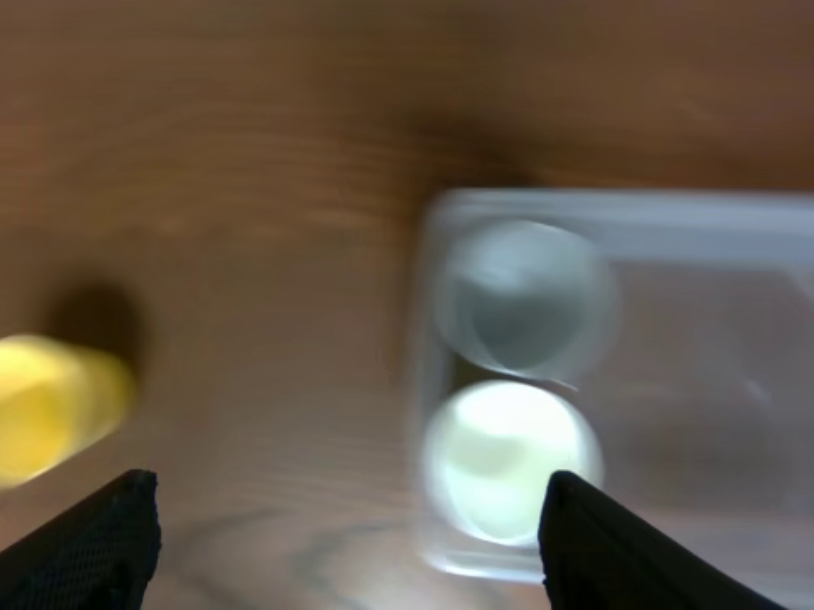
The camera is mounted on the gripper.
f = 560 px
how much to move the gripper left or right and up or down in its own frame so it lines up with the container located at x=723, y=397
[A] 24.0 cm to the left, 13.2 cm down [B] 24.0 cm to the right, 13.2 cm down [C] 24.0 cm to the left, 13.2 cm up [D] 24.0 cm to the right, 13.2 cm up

[B]

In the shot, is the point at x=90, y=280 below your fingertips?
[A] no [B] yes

[A]

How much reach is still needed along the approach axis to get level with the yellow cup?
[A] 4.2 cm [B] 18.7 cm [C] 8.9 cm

[B]

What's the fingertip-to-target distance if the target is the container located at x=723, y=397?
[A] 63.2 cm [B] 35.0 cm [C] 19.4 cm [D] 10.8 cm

[B]

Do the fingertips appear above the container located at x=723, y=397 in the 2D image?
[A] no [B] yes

[A]

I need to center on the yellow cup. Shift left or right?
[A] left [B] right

[A]

